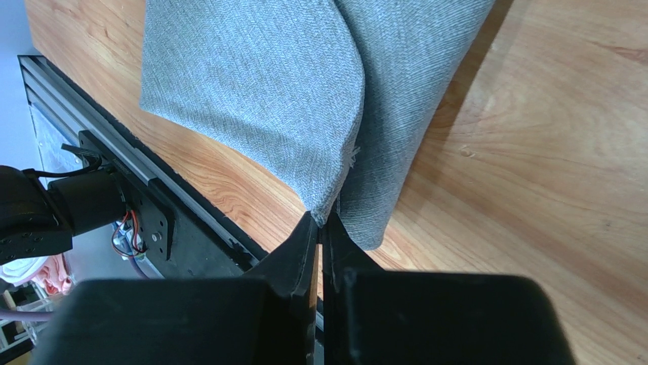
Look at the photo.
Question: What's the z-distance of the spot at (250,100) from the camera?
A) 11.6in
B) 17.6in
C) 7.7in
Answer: C

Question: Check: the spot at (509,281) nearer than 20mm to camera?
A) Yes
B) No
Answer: B

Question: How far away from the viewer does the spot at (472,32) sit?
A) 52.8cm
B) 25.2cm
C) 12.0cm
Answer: C

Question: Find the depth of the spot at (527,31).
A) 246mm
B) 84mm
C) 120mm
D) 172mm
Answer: C

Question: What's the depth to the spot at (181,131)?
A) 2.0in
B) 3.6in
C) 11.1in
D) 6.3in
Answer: C

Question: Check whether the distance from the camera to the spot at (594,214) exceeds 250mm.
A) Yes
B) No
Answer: B

